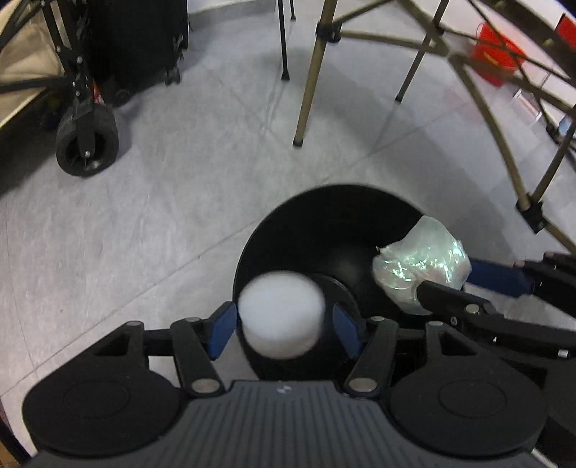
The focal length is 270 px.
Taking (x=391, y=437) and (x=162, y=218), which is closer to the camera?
(x=391, y=437)

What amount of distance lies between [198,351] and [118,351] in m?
0.032

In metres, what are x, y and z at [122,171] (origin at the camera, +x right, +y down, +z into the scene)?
(-0.395, -0.171, 0.553)

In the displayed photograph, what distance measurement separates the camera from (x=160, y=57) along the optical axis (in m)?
0.570

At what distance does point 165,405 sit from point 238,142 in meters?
0.624

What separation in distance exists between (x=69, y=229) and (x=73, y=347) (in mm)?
274

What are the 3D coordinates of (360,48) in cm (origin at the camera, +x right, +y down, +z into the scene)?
(30.2, -77.5, 84.9)

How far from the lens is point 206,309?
0.459 m

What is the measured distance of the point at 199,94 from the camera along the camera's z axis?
66.8 centimetres

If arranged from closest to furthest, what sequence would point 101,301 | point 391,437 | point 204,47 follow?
point 391,437 → point 101,301 → point 204,47

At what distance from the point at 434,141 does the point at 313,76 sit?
0.464m

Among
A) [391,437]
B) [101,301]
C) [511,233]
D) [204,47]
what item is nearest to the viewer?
[391,437]

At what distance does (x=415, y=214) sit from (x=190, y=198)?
17.47 inches

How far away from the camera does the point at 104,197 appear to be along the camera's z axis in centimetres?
52.4

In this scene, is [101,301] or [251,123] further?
[251,123]

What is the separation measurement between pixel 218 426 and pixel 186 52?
1.095m

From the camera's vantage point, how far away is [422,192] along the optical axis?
0.594 meters

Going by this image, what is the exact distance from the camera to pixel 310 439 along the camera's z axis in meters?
0.043

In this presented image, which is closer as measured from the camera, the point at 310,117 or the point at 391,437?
the point at 391,437

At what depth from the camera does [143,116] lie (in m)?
0.627

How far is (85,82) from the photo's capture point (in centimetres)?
36.0

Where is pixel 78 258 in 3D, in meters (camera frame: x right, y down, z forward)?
(-0.457, 0.037, 0.466)

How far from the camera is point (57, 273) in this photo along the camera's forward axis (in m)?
0.447
